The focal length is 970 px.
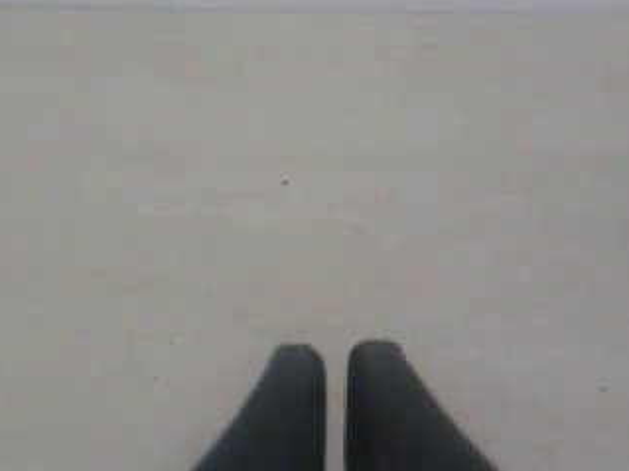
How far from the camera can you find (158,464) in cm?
35.2

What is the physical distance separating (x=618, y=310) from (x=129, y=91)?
1.051 ft

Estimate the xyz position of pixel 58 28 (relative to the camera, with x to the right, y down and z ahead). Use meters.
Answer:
(-0.176, -0.142, 0.667)

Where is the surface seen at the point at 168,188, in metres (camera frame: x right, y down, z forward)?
(-0.075, -0.025, 0.502)

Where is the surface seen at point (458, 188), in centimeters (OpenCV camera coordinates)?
(7.6, -2.5, 50.7)

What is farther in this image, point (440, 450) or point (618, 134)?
point (618, 134)

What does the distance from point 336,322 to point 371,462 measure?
0.324 metres

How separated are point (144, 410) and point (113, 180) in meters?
0.169

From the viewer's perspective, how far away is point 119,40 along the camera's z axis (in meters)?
0.654

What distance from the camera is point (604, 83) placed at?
0.611 metres

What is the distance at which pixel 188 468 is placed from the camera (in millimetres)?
350

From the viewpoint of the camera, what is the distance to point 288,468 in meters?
0.085

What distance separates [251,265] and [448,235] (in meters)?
0.098

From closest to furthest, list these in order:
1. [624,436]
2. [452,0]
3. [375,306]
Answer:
[624,436] → [375,306] → [452,0]

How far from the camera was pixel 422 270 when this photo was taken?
0.447 metres

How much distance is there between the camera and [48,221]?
1.558ft

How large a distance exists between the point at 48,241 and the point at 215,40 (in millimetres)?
245

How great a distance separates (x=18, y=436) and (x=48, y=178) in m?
0.181

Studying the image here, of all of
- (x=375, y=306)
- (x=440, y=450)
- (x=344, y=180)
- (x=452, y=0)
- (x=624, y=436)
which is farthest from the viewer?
(x=452, y=0)

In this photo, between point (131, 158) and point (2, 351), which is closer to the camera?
point (2, 351)

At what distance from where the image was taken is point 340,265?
449mm

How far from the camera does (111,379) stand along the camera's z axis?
0.386m

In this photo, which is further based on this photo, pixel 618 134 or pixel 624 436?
pixel 618 134
